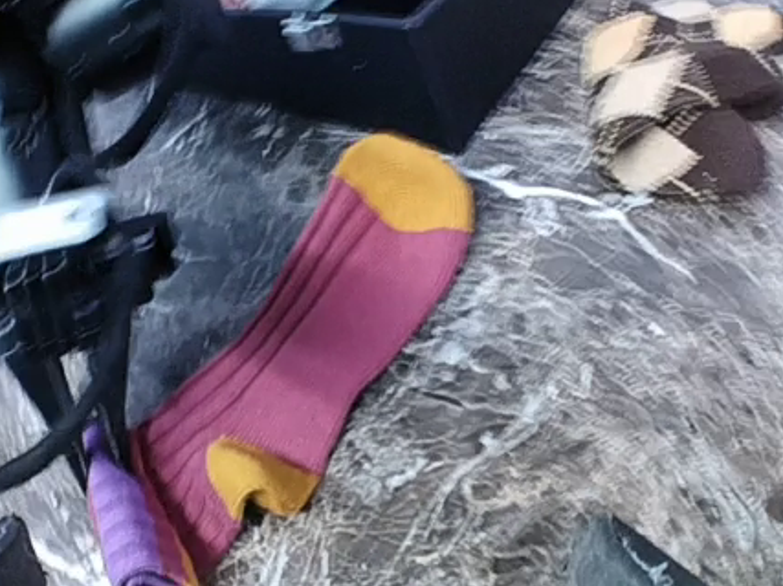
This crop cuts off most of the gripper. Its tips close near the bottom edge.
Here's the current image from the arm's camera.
lateral correction for the sock @ (250, 433): Left
the sock @ (250, 433) along-axis offset from the gripper tips: 11.7 cm
